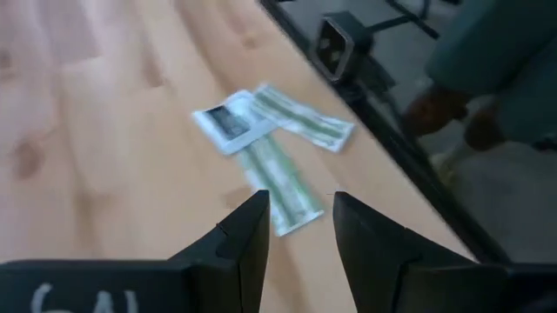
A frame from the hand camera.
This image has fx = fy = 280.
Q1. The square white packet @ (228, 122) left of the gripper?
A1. Yes

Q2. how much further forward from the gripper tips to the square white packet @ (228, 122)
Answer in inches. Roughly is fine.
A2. Around 5 inches

